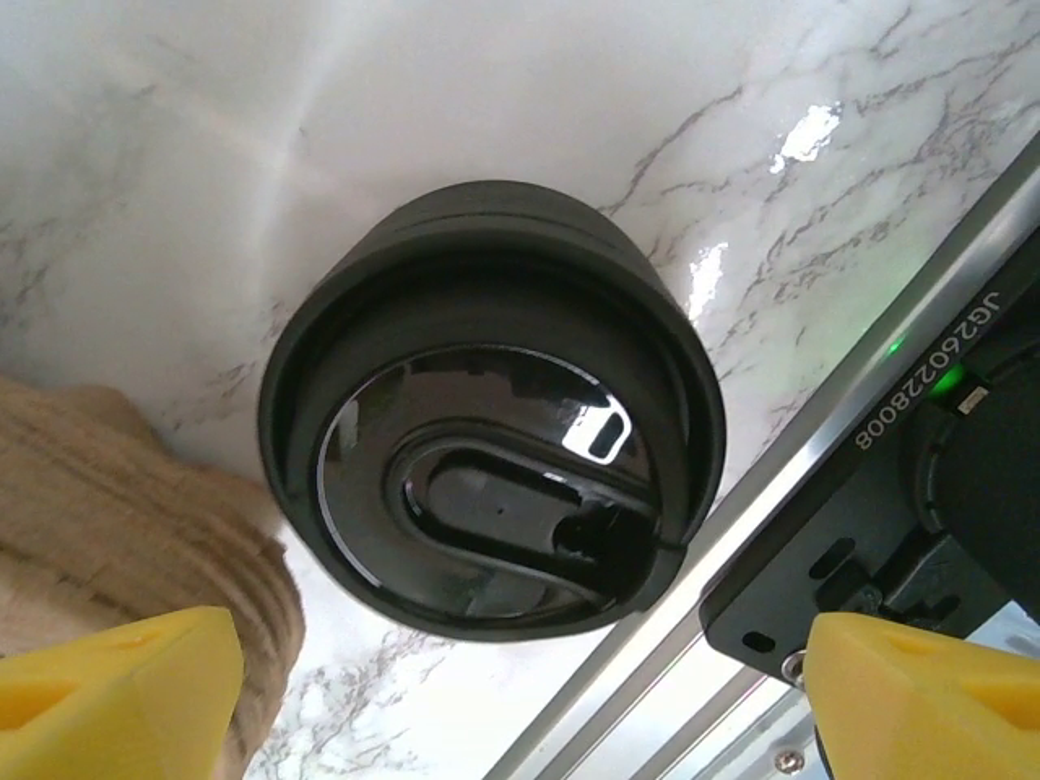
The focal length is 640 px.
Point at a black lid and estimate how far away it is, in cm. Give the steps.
Pixel: (493, 429)
Opposite edges: (339, 267), (663, 591)
Size in the image = √((663 - 339)² + (591 - 267)²) = 458 px
Real size ≈ 7.9 cm
Depth = focal length · real size / size in the image = 640 · 7.9 / 458 = 11.0 cm
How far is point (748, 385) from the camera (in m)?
0.166
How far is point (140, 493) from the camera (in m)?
0.120
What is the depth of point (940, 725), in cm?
6.5
